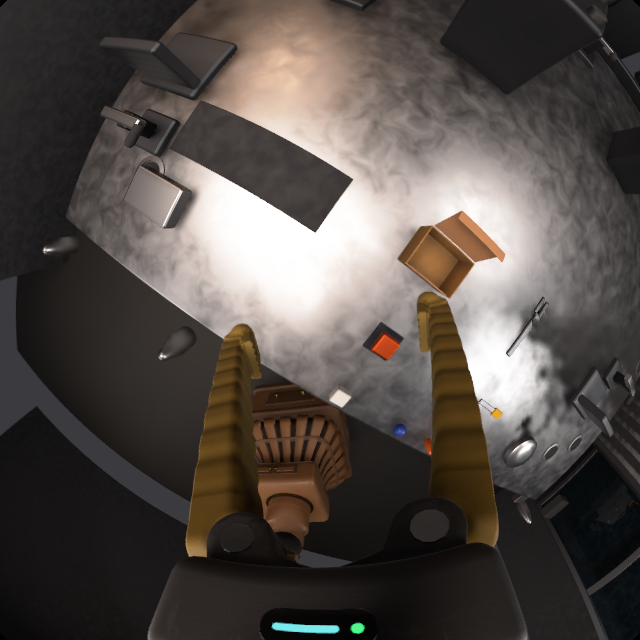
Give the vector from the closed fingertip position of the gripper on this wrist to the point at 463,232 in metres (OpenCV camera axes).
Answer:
(0.237, -0.161, 0.175)

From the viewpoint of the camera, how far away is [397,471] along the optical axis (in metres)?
1.812

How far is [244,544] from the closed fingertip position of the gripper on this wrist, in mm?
195

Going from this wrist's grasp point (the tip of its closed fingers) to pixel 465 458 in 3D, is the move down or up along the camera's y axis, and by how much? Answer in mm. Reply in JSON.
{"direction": "down", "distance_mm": 32}

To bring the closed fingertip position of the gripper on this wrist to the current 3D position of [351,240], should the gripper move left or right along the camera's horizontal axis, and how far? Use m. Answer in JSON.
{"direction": "right", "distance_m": 0.051}

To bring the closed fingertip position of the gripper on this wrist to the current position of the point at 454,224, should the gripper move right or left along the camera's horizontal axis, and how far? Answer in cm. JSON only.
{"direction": "right", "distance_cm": 21.8}

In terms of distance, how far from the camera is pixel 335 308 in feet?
1.926

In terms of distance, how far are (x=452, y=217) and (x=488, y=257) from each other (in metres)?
0.107

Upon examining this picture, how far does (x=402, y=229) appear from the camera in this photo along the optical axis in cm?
52.7

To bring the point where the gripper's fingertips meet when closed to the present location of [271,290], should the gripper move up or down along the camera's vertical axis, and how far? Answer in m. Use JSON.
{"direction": "up", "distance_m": 0.072}

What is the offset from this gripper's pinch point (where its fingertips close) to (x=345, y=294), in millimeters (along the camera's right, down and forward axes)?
(41, -63, 343)

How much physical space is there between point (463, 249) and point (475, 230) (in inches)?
3.53

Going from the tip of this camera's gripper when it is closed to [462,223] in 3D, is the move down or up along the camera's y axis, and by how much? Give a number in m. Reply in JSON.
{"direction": "up", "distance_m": 0.170}

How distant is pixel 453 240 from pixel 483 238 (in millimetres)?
83

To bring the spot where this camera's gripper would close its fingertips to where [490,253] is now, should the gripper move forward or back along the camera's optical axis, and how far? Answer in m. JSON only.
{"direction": "forward", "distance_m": 0.172}

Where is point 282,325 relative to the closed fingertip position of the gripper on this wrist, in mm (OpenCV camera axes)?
(-99, 4, 372)

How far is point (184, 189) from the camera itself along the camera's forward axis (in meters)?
0.478

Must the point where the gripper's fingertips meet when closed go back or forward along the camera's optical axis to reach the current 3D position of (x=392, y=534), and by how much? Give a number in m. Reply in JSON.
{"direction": "back", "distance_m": 0.189}

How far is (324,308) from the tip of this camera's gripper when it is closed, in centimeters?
35.6

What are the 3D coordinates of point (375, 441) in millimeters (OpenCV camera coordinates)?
(385, 842, 1714)
